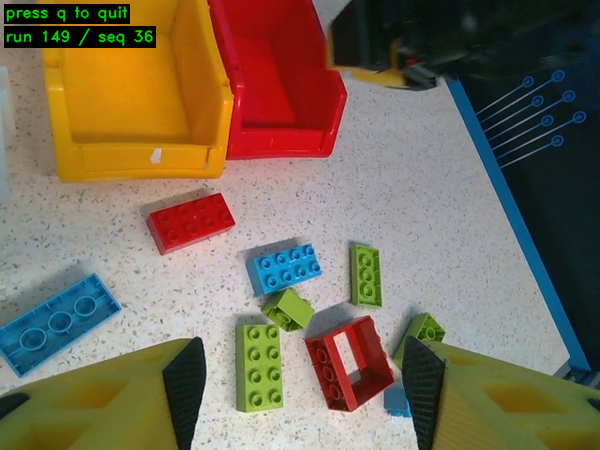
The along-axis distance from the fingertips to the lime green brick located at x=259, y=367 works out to 134 mm.
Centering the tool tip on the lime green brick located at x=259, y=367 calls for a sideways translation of 35 mm left.
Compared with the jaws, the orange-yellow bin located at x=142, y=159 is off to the left.
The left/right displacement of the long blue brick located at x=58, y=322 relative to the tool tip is 154 mm left.
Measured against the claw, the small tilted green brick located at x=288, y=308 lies left.
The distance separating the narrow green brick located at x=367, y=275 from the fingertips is 302 mm.
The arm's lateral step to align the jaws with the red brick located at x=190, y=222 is 93 mm left.
